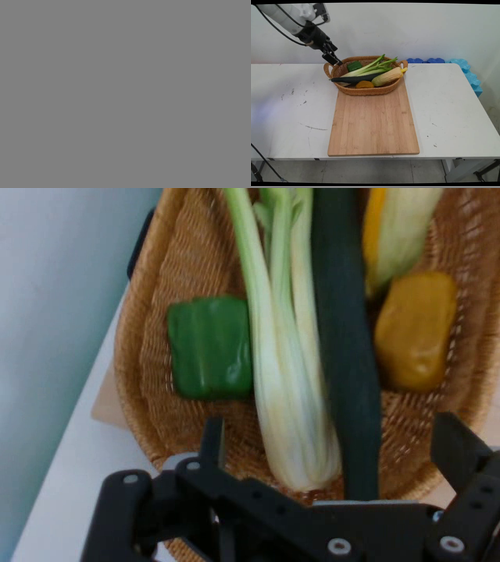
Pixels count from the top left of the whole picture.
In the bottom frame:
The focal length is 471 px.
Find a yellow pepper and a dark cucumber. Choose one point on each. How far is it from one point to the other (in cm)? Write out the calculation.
Yellow pepper: at (416, 330), depth ≈ 33.0 cm
Dark cucumber: at (349, 358), depth ≈ 32.8 cm
Difference in the image plane ≈ 5.1 cm
Depth difference = 33.0 - 32.8 = 0.2 cm
Distance = √(difference in the image plane² + depth difference²) = √(5.1² + 0.2²) = 5.1 cm
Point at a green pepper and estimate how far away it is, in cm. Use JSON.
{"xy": [210, 347], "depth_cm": 34.6}
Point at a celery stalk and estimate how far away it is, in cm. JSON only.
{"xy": [287, 398], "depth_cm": 33.7}
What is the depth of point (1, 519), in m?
0.441
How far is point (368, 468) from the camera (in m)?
0.294
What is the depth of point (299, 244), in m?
0.368
